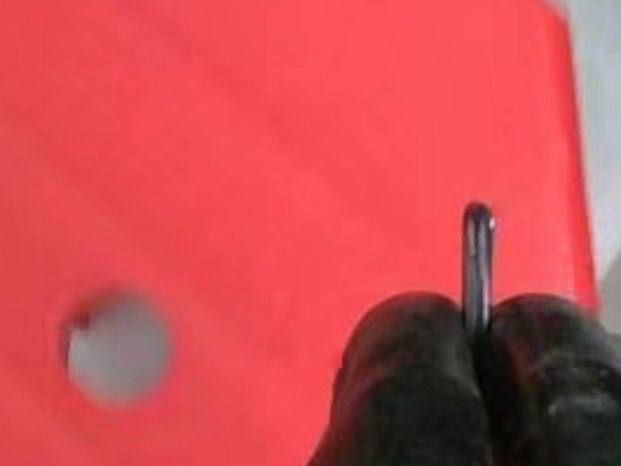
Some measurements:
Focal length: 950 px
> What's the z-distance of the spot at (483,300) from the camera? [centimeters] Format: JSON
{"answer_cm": 9.4}
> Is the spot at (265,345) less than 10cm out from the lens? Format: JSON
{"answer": false}
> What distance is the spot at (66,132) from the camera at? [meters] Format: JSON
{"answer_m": 0.283}
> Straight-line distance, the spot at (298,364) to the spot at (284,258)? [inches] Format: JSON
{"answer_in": 1.2}
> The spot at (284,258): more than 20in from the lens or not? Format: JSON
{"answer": false}
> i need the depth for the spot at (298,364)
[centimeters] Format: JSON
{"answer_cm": 25.0}
